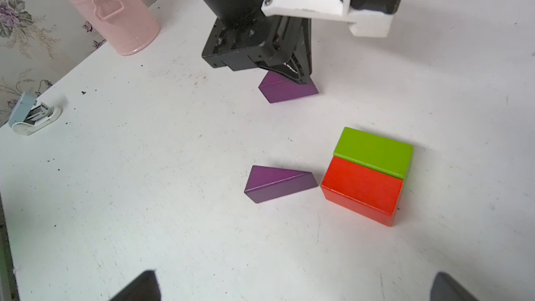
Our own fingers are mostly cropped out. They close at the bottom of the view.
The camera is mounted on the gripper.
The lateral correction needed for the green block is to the right.
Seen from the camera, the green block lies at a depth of 23 cm.
